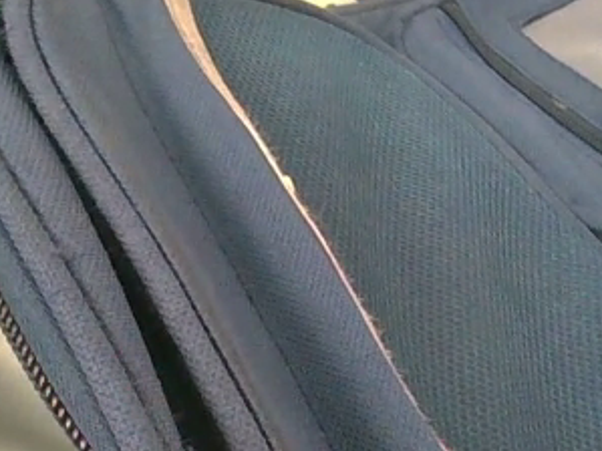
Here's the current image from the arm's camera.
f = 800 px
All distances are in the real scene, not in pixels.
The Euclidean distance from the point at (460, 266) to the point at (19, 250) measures 4.5 inches.
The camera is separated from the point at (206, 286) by 4.3 inches.
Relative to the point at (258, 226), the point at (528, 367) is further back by 2.1 inches.
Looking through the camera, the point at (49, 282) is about 3.6 inches away.
